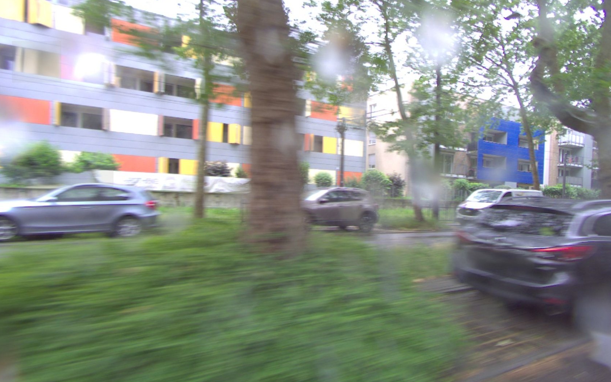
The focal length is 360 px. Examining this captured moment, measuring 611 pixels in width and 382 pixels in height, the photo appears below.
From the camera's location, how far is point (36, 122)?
22029 millimetres

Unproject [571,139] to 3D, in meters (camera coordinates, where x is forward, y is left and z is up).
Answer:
(47.39, -36.66, 6.83)

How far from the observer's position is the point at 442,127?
47.6ft

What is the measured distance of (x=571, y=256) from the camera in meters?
3.61

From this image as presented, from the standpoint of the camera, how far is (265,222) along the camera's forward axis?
3.88 metres

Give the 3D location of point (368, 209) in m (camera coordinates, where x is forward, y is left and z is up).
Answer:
(13.62, -2.45, -0.66)

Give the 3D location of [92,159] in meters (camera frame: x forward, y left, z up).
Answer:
(19.62, 11.27, 1.59)

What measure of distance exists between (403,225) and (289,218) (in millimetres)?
11625

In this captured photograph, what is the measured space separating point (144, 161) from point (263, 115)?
2321cm

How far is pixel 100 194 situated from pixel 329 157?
22951mm

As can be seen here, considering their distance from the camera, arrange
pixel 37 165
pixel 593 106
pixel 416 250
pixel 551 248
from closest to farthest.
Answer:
pixel 551 248, pixel 416 250, pixel 593 106, pixel 37 165

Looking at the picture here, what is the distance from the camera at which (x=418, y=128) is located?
53.3ft

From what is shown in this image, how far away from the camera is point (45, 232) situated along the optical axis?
30.8 feet

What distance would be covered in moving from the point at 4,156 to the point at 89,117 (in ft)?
36.1

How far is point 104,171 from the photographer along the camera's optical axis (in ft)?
63.5

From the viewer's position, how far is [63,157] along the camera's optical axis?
894 inches

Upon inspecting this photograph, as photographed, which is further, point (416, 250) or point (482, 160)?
point (482, 160)

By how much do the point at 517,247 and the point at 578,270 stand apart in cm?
60

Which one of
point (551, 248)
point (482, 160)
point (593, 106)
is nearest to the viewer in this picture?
point (551, 248)

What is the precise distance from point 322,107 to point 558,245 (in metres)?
3.79

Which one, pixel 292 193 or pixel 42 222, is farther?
pixel 42 222

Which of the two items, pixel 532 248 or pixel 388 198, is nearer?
pixel 532 248

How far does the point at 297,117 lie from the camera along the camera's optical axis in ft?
13.5
